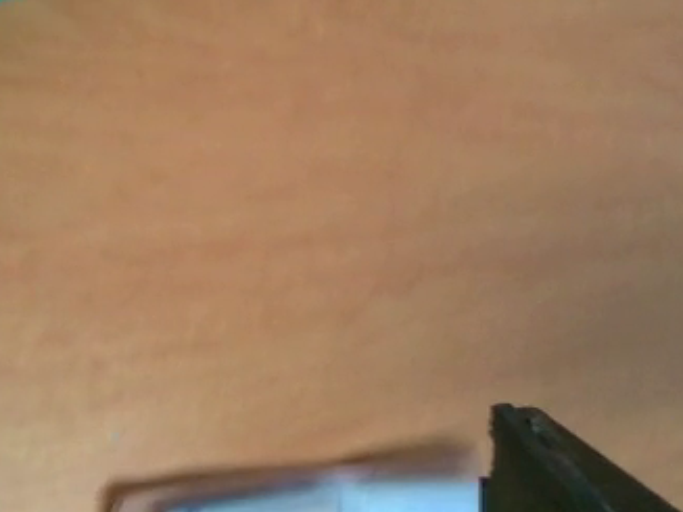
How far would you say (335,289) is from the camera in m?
0.291

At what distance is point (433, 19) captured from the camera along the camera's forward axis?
30.8 centimetres

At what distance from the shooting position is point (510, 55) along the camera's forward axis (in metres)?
0.338

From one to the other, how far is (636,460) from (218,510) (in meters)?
0.240

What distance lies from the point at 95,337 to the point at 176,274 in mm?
31

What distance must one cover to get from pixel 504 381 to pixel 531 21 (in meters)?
0.148

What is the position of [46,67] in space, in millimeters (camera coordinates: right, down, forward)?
(-82, -52, 215)

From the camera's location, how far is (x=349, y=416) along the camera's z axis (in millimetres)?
301

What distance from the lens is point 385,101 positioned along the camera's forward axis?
11.70 inches

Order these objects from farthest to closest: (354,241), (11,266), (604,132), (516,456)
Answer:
1. (604,132)
2. (354,241)
3. (11,266)
4. (516,456)

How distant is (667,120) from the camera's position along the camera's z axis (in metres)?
0.414

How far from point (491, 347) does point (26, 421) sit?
19.1 cm

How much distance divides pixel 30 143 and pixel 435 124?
6.19 inches

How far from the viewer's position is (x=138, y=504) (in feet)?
0.814

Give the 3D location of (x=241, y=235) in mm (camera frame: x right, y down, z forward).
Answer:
(-33, -7, 263)

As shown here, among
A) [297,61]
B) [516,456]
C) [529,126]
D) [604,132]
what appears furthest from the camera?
[604,132]

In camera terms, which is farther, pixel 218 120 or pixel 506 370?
pixel 506 370

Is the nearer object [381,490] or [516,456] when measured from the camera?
[516,456]

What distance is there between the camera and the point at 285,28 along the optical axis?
0.265m

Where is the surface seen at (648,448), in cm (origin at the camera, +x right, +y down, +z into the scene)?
(14.4, 9.0, 42.5)

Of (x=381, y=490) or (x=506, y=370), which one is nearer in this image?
(x=381, y=490)

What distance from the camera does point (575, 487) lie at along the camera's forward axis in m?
0.080
